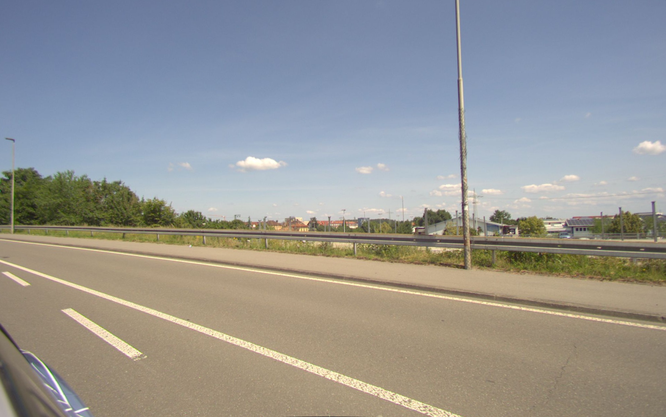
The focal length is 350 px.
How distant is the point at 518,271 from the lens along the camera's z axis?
7.70m

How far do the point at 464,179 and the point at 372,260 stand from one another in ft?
10.9

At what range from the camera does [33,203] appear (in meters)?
36.4

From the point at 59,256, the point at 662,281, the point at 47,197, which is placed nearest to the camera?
the point at 662,281

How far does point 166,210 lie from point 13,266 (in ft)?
39.9

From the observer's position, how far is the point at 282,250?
42.8 ft

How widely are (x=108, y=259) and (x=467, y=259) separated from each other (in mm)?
12049

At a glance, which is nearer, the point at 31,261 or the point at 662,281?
the point at 662,281

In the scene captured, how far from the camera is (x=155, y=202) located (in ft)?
71.7

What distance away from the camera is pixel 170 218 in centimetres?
2255

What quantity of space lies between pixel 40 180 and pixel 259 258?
50291 mm

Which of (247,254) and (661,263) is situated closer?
(661,263)

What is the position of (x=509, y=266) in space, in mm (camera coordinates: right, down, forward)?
(4323, 1365, 8251)

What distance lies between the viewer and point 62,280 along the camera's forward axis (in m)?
8.10

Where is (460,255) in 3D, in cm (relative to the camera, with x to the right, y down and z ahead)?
(359, 126, 939)

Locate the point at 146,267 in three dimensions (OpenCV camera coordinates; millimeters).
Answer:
(-5291, 1701, 10121)

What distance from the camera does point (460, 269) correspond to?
27.1 ft

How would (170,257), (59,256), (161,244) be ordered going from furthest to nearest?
(161,244)
(59,256)
(170,257)

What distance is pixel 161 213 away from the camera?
2260 centimetres

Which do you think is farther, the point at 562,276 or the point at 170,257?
the point at 170,257

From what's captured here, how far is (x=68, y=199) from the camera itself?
32261mm

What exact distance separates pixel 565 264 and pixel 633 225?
3467 inches

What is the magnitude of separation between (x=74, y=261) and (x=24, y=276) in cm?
325
